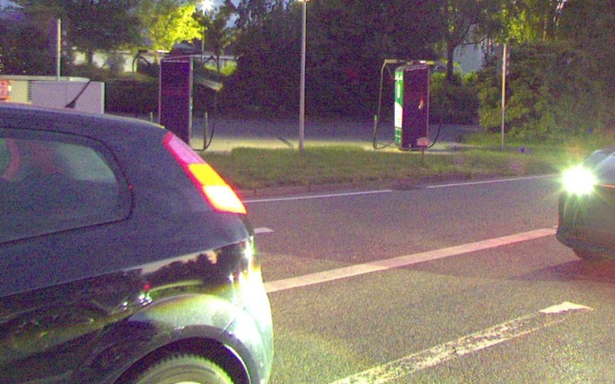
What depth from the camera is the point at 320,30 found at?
3488cm

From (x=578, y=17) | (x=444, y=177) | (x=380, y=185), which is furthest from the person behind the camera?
(x=578, y=17)

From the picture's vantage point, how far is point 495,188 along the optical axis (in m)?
12.2

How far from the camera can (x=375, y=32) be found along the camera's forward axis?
37776mm

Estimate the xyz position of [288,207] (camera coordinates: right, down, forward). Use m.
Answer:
(-0.27, 0.21, 9.91)

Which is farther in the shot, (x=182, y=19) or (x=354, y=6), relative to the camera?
(x=182, y=19)

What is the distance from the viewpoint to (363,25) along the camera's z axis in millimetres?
35554

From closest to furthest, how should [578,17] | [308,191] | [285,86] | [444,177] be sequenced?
[308,191]
[444,177]
[285,86]
[578,17]

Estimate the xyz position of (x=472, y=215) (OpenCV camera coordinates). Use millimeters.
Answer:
(2206, 296, 9430)

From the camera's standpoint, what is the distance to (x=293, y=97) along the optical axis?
115ft

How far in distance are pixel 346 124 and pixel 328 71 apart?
328 cm

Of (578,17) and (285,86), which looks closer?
(285,86)

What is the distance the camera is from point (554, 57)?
961 inches

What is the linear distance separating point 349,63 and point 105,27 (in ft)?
57.7

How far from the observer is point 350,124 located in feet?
110

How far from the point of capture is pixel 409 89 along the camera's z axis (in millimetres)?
18372

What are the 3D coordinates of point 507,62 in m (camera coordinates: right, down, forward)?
(5.77, -3.55, 19.83)

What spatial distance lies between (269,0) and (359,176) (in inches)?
927

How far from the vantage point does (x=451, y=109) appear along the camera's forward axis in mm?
38662

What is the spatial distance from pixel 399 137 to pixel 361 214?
9.70 metres

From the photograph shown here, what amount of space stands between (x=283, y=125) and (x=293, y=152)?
14884 millimetres

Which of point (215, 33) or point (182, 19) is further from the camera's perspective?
point (182, 19)

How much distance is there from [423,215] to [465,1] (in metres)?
32.6
